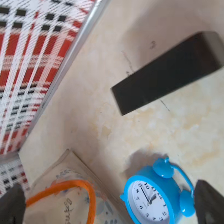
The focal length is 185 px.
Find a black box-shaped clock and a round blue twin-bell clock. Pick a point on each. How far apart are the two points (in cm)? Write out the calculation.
Black box-shaped clock: pixel (170, 71), depth ≈ 20.6 cm
Round blue twin-bell clock: pixel (152, 205), depth ≈ 33.6 cm
Offset across the image ≈ 21.5 cm
Depth offset = 33.6 - 20.6 = 13.0 cm
Straight-line distance = sqrt(offset across the image^2 + depth offset^2) = sqrt(21.5^2 + 13.0^2) = 25.1 cm
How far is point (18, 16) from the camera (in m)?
0.394
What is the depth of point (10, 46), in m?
0.442
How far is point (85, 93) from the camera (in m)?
0.479
